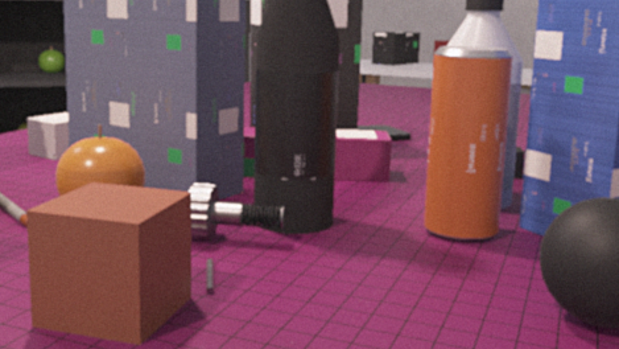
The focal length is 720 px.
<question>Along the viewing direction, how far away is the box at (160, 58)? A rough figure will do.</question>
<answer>22 inches</answer>
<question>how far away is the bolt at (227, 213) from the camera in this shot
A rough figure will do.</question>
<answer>19 inches</answer>
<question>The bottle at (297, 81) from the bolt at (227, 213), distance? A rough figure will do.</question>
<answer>4 inches</answer>
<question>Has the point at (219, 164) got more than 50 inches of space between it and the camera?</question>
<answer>no</answer>
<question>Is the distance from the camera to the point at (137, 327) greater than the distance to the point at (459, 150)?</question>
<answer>no</answer>
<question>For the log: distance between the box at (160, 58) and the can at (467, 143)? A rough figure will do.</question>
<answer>10 inches</answer>
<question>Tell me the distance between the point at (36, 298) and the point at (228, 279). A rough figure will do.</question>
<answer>5 inches</answer>
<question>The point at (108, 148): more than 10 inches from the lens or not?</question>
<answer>yes</answer>
